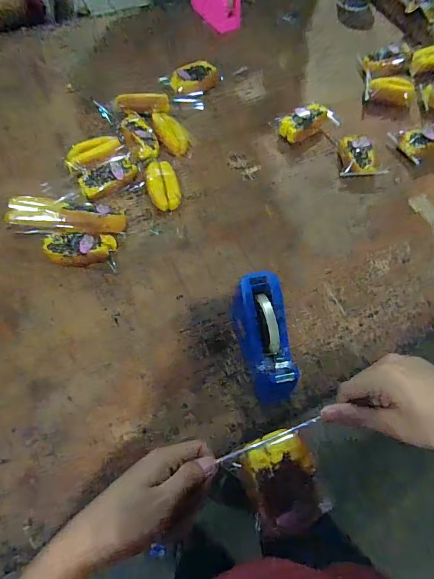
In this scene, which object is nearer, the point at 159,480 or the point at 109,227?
the point at 159,480

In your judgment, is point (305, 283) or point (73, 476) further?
point (305, 283)

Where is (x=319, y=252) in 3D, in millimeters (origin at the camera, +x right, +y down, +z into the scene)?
(211, -77, 755)

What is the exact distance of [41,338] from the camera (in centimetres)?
64.9

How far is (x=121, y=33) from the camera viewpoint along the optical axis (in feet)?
3.379

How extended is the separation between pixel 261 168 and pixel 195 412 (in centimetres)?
55.1

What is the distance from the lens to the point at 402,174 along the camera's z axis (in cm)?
83.9

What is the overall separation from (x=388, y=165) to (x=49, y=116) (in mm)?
811

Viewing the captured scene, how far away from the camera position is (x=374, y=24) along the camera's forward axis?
1106 mm

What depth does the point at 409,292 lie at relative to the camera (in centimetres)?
72.3

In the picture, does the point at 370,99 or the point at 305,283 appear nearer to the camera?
the point at 305,283

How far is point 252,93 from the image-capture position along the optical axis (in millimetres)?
920

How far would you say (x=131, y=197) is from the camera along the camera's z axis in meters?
0.778

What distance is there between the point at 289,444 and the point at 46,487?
42.1 centimetres

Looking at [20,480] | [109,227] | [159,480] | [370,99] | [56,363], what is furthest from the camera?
[370,99]

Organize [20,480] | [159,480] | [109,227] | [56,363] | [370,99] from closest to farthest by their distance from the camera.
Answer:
[159,480] → [20,480] → [56,363] → [109,227] → [370,99]

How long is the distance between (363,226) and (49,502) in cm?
76.1

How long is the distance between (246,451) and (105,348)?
0.389 metres

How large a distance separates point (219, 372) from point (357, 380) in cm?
33.4

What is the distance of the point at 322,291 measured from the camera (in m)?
0.719

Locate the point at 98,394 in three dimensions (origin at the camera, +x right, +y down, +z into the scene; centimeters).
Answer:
(-20.1, 17.9, 62.2)

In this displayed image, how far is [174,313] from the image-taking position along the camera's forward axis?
0.686 m

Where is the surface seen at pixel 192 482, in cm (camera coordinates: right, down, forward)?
(-2.1, 16.5, 31.2)
